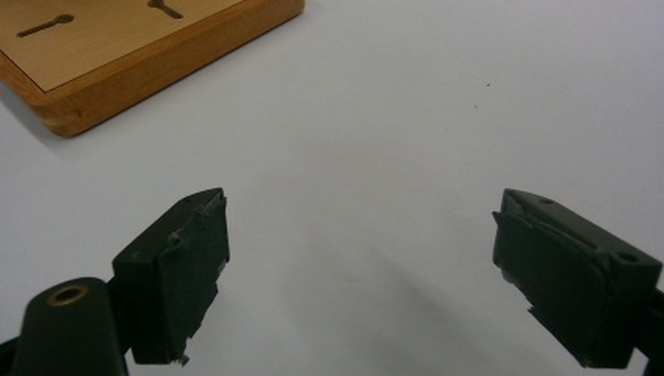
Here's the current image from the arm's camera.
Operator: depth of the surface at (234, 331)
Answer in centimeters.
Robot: Close to 11.6 centimeters.
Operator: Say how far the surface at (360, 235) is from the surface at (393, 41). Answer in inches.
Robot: Straight line: 5.7 inches.
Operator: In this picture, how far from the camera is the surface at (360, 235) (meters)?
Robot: The depth is 0.139 meters.
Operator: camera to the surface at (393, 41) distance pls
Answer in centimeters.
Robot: Estimated at 22.1 centimeters.
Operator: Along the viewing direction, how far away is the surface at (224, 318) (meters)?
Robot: The camera is 0.118 meters from the surface at (224, 318).
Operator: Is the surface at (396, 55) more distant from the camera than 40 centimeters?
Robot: no
